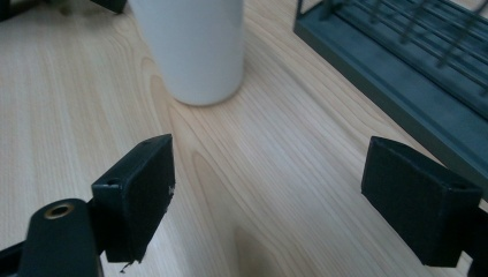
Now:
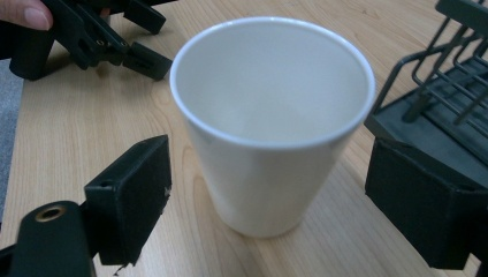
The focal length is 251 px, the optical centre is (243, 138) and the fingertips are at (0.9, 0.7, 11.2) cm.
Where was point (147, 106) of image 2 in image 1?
[110, 33]
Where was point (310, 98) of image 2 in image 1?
out of view
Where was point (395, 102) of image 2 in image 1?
[314, 7]
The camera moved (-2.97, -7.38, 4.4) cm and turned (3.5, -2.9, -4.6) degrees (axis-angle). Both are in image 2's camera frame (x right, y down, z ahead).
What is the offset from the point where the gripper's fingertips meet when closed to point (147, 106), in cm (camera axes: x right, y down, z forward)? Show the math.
Match in image 1: (110, 33)
Lens distortion: small
Without the rotation = (110, 33) rotated by (-3.5, 2.9, 4.6) degrees = (137, 44)
Disparity in y = 44 - 106 = -62 px
Pixels from centre = 44 - 138 = -94 px
Depth = (focal length * move down - pixels from centre * move ahead) / disparity = (251 * (-7.38) - (-94) * 4.4) / (-62) = (-1852.38 - (-413.6)) / (-62) = -1438.78 / (-62) = 23.2 cm
Right of the camera = (x - centre x) * depth / focal length = (147 - 243) * 23.2 / 251 = -8.9 cm
Down from the camera = (y - centre y) * depth / focal length = (106 - 138) * 23.2 / 251 = -3.0 cm
From the fingertips = (right, down, depth) - fingertips = (-8.9, -3.0, 23.2) - (0.9, 0.7, 11.2) = (-9.8, -3.7, 12.0) cm
Would the fingertips close on that exact spot? no
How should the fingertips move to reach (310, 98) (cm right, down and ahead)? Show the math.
Match in image 1: out of view, so can't triangulate
Estimated depth ~ 13.1 cm
Right of the camera = (x - centre x) * depth / focal length = (310 - 243) * 13.1 / 251 = 3.5 cm
Down from the camera = (y - centre y) * depth / focal length = (98 - 138) * 13.1 / 251 = -2.1 cm
From the fingertips = (right, down, depth) - fingertips = (3.5, -2.1, 13.1) - (0.9, 0.7, 11.2) = (2.6, -2.8, 1.9) cm
Would the fingertips close on that exact spot? no
